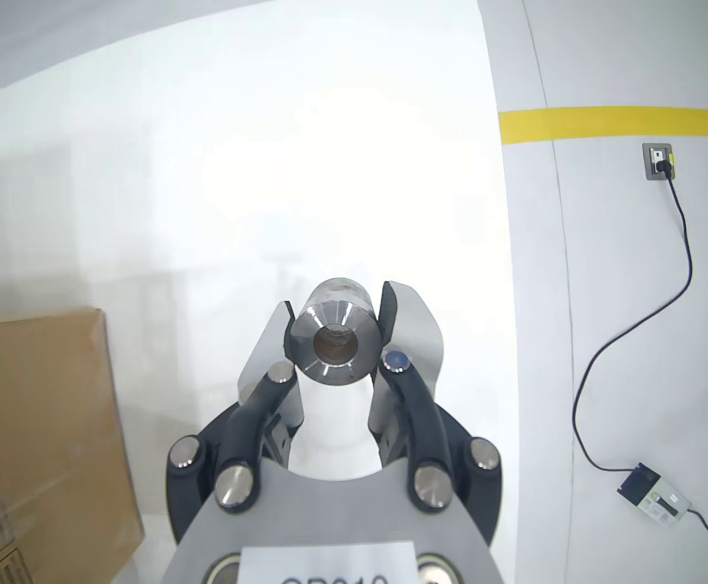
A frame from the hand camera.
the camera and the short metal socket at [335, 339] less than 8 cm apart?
no
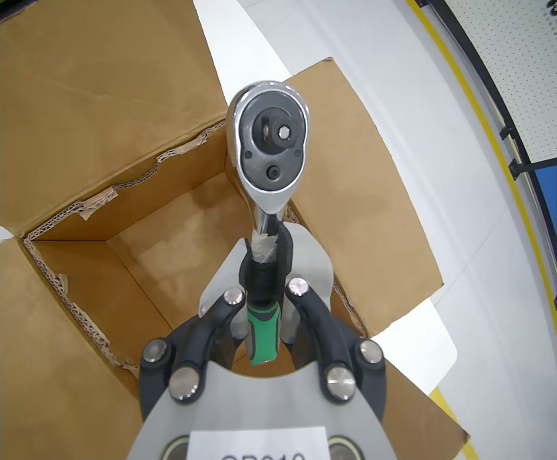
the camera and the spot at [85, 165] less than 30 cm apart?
yes
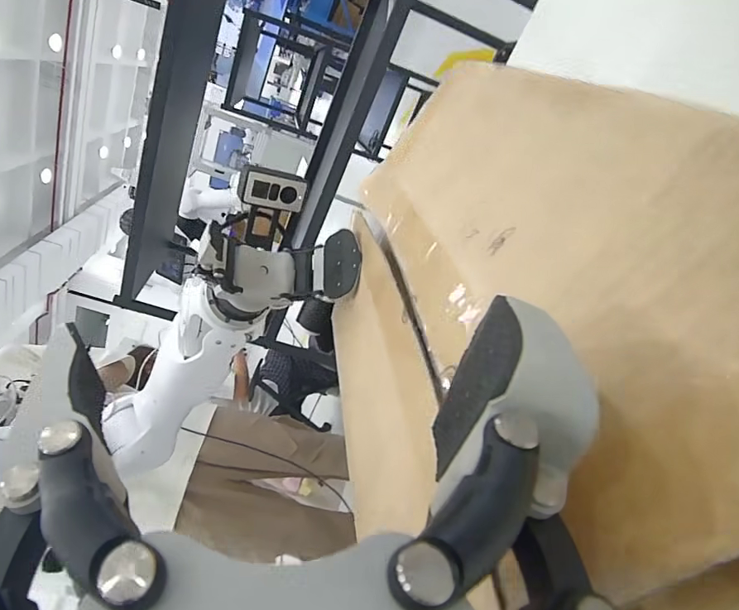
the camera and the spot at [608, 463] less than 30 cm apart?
yes
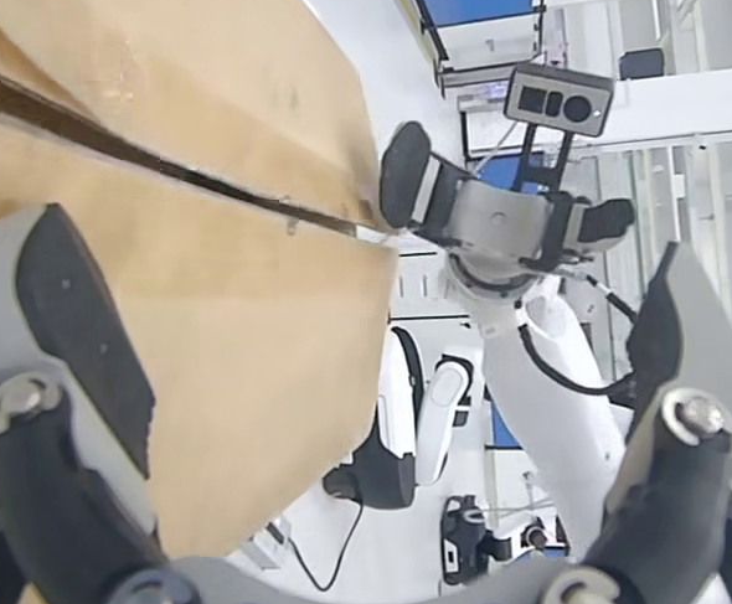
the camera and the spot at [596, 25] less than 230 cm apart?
no
